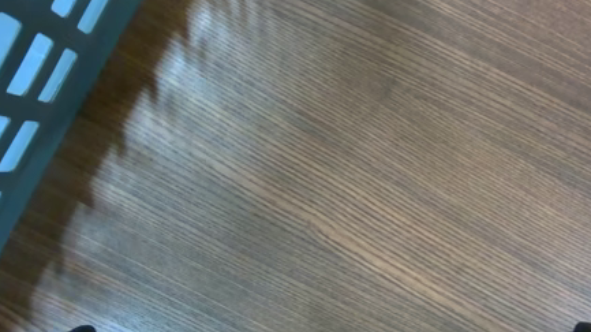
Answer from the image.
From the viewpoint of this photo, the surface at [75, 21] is 213 millimeters away.
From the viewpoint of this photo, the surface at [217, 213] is 260 millimeters away.
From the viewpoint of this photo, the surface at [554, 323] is 239 millimeters away.
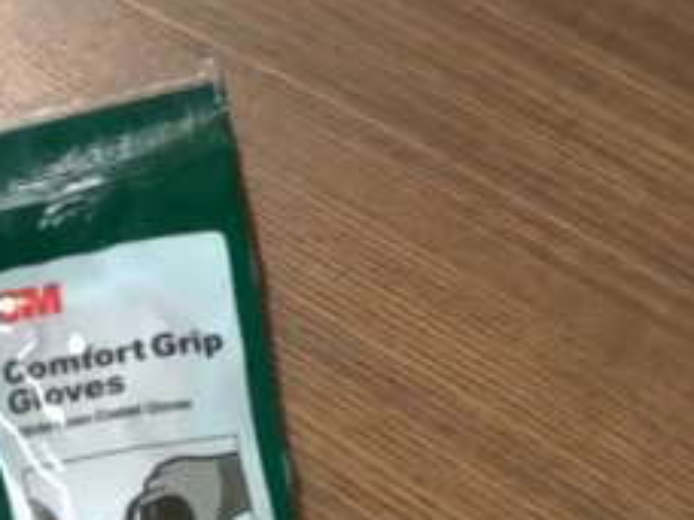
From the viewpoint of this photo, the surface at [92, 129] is 245 millimeters away.
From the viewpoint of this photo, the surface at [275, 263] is 241 millimeters away.
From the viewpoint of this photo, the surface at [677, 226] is 242 millimeters away.
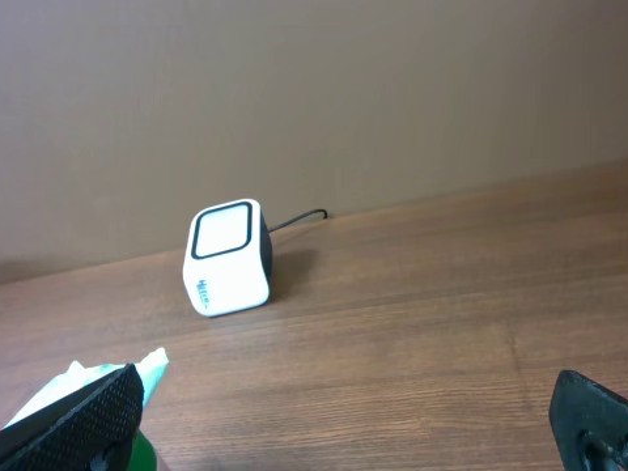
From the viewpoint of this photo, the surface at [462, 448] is 263 millimeters away.
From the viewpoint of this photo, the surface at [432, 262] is 458 millimeters away.
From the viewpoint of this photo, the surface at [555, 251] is 411 millimeters away.
